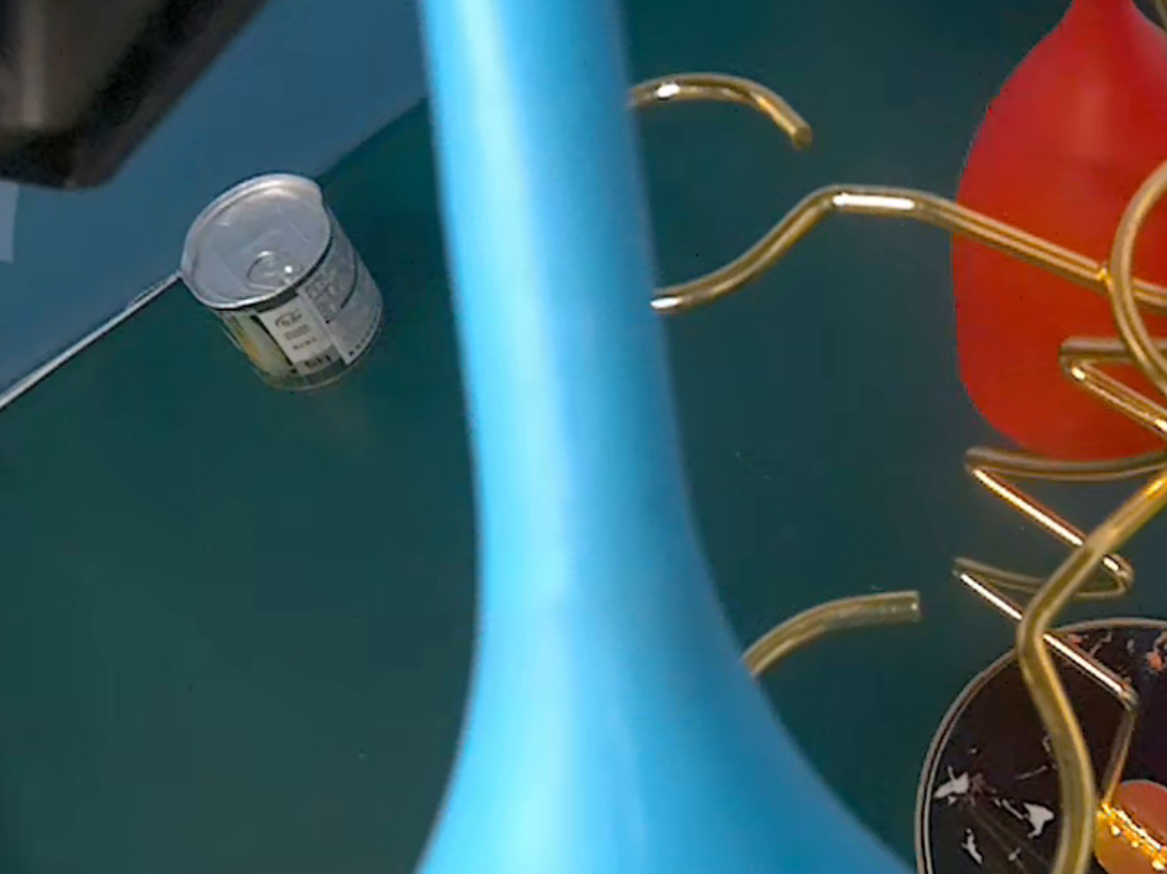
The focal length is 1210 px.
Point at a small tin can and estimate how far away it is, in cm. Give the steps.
Position in the image: (275, 270)
Opposite edges: (220, 322), (349, 242)
Apparent span = sqrt((349 - 220)^2 + (322 - 242)^2) = 152 px
Physical span ≈ 6.9 cm
Depth = focal length * physical span / apparent span = 1210 * 6.9 / 152 = 54.9 cm
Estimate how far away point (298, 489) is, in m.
0.583
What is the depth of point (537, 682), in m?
0.064
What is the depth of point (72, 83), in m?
0.094
